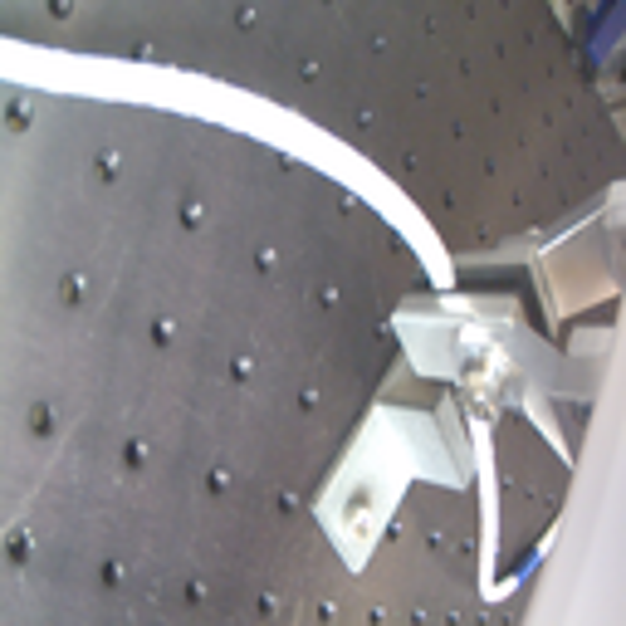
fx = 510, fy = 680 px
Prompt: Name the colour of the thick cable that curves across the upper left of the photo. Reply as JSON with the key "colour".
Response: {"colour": "white"}

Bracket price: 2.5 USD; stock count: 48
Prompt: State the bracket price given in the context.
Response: 2.5 USD

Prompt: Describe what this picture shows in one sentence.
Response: A thick white cable curves over a dark metal surface dotted with rows of holes and runs to some silver metal brackets, with a thinner white cable hanging below them.

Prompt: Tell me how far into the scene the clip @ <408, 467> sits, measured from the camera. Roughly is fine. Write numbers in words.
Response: One hundred seventy-five millimetres

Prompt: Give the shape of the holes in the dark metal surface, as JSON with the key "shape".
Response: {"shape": "round"}

